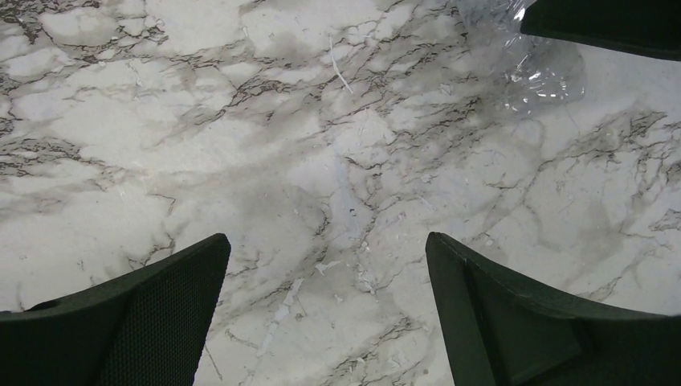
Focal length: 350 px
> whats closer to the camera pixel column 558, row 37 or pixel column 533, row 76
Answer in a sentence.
It's pixel column 558, row 37.
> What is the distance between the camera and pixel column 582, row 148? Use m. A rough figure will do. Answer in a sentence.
That's 0.29 meters.
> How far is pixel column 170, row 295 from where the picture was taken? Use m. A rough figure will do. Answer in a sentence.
It's about 0.10 meters away.
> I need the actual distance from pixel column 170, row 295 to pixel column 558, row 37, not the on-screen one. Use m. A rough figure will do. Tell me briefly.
Roughly 0.21 meters in a straight line.
